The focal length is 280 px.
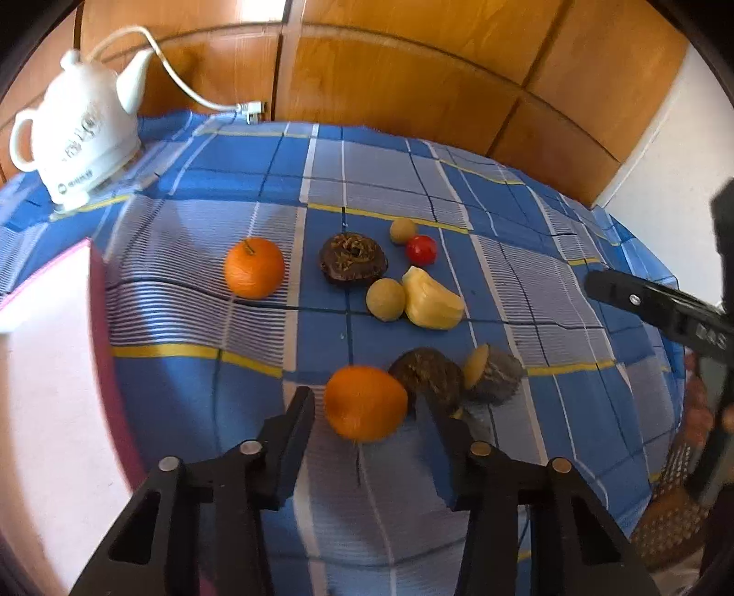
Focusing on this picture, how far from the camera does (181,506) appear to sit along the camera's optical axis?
0.050 metres

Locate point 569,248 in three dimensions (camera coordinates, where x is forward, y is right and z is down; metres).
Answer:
(0.324, 0.299, -0.104)

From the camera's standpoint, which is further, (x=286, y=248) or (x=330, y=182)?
(x=330, y=182)

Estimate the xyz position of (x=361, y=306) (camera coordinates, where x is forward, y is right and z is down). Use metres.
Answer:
(0.196, -0.002, -0.009)

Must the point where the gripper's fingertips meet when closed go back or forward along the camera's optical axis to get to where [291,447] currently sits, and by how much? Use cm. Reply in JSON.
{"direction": "back", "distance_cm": 5.1}

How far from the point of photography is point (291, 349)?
16.6 centimetres

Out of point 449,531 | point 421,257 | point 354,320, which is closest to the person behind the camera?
point 449,531

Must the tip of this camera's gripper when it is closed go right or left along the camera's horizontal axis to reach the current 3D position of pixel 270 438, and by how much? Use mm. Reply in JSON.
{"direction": "left", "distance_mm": 29}

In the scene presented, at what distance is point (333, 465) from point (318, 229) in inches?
7.01

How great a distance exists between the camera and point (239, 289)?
0.158m

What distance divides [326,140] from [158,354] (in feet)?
1.050

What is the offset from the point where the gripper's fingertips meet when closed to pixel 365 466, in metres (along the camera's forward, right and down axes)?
(0.008, 0.001, 0.045)

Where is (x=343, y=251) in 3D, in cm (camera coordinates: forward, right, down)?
(18.9, -1.5, -4.7)

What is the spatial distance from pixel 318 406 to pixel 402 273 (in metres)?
0.124

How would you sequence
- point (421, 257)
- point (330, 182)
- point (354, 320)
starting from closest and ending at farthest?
point (354, 320) < point (421, 257) < point (330, 182)

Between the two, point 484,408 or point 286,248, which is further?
point 286,248

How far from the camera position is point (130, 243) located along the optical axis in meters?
0.156

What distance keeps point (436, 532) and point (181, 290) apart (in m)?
0.208

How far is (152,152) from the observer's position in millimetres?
243

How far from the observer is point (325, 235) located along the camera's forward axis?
223 millimetres

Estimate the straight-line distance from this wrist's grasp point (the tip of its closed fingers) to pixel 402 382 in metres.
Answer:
0.031

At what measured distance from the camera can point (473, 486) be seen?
63mm

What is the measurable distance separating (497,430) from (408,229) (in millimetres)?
173

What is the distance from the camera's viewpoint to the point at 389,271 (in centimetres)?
21.8

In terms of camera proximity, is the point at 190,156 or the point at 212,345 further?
the point at 190,156

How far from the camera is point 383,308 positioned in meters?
0.183

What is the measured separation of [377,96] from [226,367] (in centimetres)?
43.1
